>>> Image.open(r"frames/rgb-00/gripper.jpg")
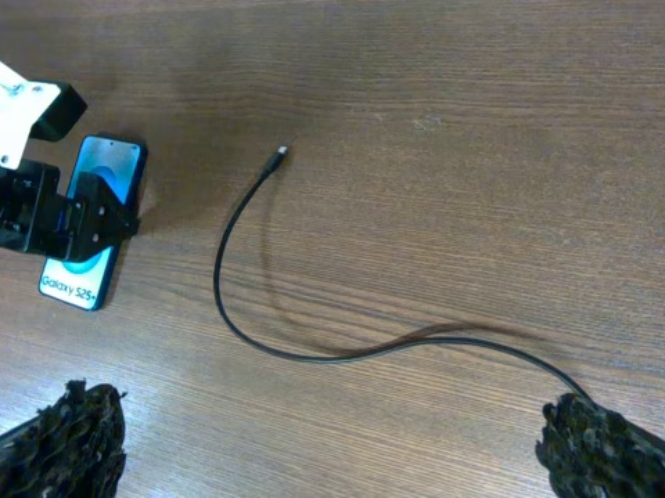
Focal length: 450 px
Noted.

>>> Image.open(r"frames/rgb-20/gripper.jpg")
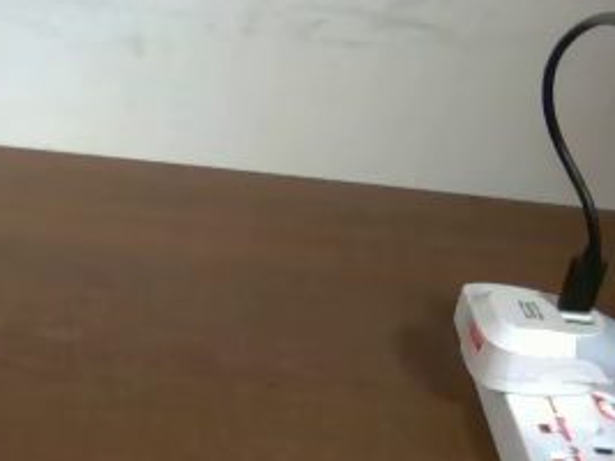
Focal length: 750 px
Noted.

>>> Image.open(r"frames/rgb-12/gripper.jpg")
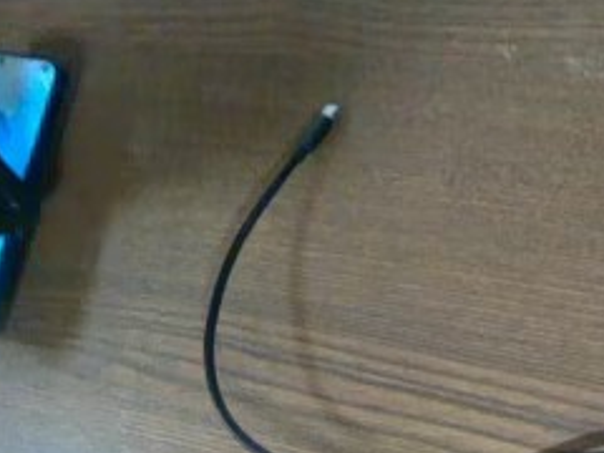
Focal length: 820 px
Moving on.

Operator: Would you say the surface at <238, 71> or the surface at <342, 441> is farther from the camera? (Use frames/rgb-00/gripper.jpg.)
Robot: surface at <238, 71>
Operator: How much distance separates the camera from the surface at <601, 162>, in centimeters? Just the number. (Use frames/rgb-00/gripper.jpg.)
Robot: 30.1
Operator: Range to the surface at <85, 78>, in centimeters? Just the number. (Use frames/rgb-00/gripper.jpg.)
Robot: 45.9
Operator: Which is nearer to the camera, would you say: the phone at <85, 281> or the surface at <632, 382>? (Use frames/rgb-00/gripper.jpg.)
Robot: surface at <632, 382>
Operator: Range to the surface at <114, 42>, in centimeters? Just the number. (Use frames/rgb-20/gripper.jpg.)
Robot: 57.7
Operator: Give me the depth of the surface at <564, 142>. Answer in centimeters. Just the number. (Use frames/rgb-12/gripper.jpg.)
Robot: 33.3
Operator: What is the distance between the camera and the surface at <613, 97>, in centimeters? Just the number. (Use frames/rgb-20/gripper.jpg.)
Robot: 63.3
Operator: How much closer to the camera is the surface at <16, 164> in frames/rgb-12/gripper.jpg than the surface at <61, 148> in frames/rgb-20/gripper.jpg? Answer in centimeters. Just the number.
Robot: 19.0
